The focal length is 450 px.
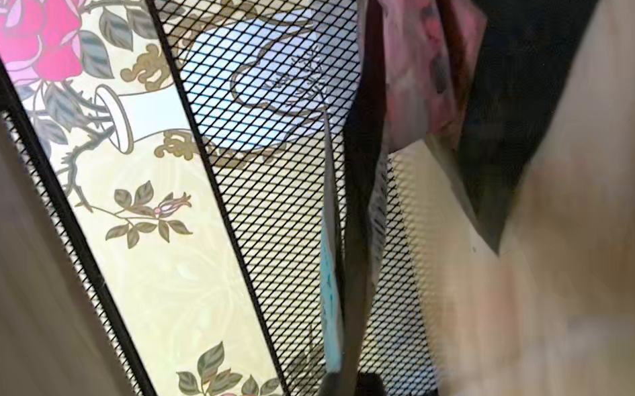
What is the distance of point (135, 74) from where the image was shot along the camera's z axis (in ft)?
1.355

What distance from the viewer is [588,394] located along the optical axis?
4.83 inches

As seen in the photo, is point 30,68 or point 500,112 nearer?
point 500,112

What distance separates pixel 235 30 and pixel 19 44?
0.178 metres

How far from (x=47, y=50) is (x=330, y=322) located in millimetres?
401

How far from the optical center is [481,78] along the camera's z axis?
0.106 metres

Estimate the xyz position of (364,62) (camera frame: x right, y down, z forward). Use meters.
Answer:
(0.012, -0.032, 0.111)

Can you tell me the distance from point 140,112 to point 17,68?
10.2 centimetres

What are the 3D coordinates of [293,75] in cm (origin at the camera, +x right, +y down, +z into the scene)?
(-2.2, -11.6, 44.4)

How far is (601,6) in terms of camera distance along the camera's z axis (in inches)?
2.84

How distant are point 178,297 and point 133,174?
0.155 metres

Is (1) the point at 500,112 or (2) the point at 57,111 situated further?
(2) the point at 57,111

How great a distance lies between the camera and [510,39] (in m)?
0.095

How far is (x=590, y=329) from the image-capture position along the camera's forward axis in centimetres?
11.1

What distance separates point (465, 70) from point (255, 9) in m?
0.341

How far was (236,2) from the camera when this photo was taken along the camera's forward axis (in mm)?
400

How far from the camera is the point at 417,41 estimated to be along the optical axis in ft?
0.341

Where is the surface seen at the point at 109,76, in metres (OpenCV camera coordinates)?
(-0.186, -0.105, 0.409)

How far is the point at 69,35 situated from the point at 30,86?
0.056 meters

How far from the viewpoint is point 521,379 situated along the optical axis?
160 mm
